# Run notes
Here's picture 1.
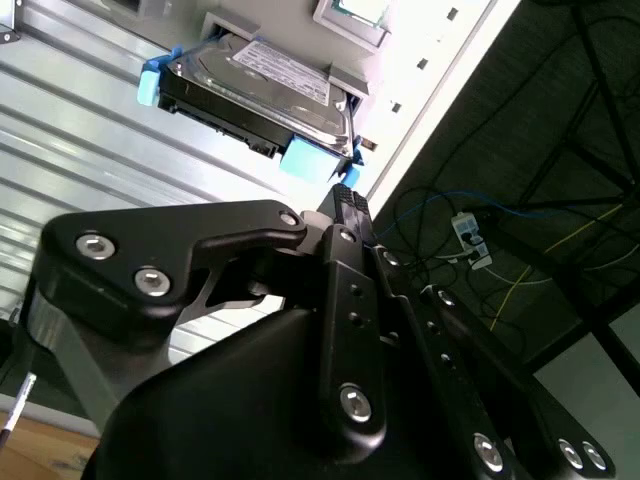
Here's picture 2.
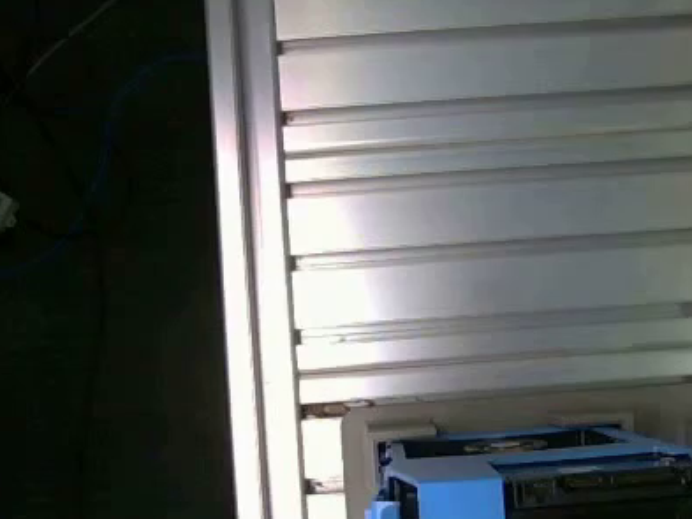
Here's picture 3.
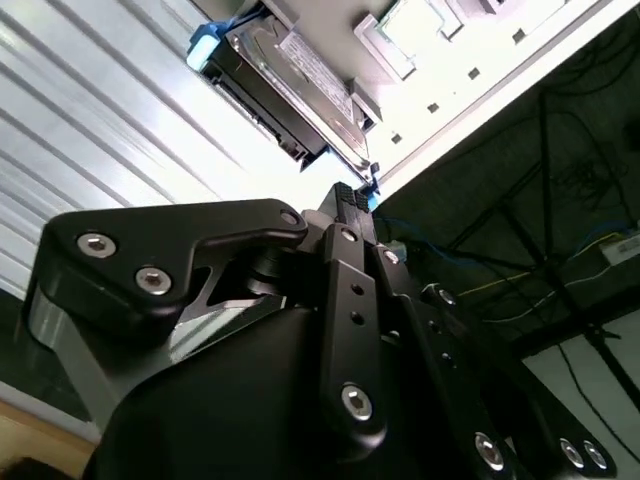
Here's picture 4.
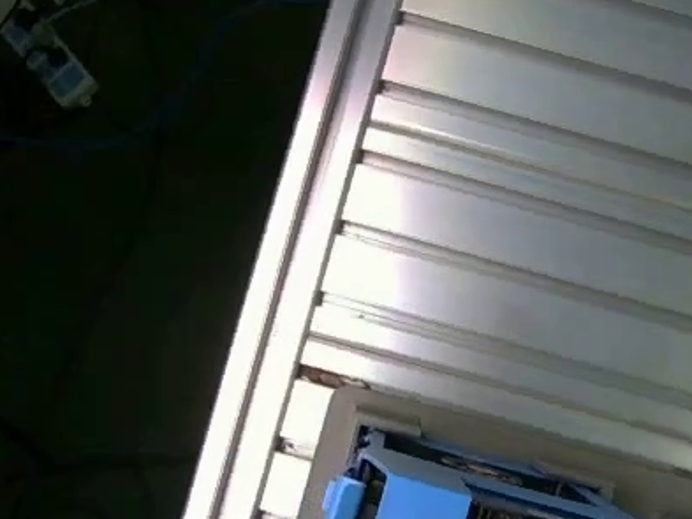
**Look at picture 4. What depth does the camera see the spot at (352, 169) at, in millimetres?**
384

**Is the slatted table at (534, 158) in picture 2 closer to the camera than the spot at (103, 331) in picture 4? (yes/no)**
Yes.

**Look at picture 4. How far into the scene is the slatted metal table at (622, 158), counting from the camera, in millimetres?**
373

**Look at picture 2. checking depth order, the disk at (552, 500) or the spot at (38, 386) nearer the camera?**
disk at (552, 500)

